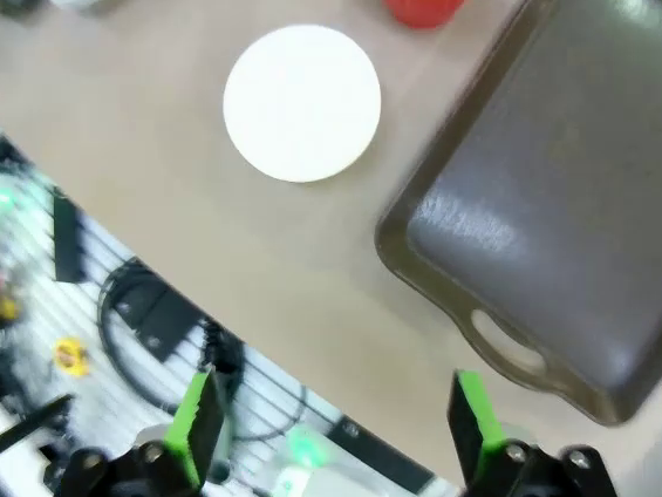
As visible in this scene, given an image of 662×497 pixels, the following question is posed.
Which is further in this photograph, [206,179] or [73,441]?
[73,441]

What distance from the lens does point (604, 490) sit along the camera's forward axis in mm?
71

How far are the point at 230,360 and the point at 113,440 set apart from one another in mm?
311

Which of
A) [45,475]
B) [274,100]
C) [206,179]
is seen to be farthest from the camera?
[45,475]

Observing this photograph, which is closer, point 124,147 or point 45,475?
point 124,147

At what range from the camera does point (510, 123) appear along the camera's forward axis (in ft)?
1.012

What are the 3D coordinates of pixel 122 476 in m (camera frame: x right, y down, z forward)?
(-0.051, 0.055, 0.084)

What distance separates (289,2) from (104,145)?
22.7 centimetres

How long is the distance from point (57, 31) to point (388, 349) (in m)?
0.500

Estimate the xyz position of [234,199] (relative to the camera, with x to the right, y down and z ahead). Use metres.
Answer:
(-0.083, -0.042, 0.360)

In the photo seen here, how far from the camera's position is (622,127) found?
0.946 feet

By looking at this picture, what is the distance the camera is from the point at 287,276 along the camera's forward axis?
35.8 centimetres

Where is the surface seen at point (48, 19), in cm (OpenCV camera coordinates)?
(-33.8, -27.9, 37.9)

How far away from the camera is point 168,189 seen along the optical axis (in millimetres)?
371

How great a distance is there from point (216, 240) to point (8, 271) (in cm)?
53.5

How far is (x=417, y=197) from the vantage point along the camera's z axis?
12.84 inches

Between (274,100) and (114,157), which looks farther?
(114,157)

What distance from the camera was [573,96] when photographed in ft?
0.968

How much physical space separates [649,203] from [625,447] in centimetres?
23.1

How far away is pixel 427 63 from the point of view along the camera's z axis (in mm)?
318

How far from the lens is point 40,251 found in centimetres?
58.7

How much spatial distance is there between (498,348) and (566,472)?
25.9 cm

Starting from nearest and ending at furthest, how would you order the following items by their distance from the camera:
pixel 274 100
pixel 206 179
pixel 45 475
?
pixel 274 100 → pixel 206 179 → pixel 45 475
